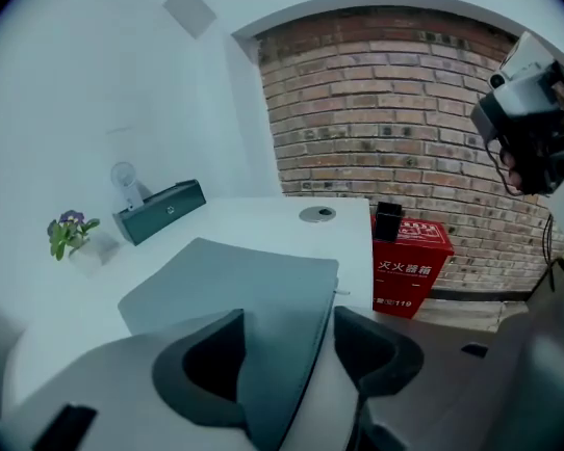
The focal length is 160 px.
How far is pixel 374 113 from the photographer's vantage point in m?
0.473

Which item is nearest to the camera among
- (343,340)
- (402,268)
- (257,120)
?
(343,340)

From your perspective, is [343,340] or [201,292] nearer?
[343,340]

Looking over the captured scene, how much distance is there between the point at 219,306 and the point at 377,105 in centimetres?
74.4

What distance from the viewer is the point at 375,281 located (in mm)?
601

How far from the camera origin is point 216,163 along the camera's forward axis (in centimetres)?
62.9

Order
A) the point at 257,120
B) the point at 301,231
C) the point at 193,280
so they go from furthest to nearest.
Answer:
the point at 257,120 → the point at 301,231 → the point at 193,280

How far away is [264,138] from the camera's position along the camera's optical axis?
0.663 m

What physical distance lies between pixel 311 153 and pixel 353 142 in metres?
0.182

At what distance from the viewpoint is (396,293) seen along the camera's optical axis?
1.888 ft

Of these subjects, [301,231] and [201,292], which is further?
[301,231]

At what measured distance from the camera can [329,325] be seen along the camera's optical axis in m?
0.103

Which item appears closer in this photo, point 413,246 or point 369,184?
point 413,246

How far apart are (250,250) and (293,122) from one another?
656 millimetres

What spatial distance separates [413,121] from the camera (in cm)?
41.7

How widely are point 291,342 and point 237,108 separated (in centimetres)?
69.1

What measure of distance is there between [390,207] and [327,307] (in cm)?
52.0

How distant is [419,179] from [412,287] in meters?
0.457

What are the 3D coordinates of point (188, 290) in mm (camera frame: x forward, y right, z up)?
(144, -99, -68)

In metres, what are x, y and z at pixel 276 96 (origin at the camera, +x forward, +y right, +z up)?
(0.590, -0.029, 0.576)

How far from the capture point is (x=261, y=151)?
0.658 metres

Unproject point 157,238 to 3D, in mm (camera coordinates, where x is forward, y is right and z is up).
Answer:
(299, -278, -26)

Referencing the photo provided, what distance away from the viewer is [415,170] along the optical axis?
1.624 feet
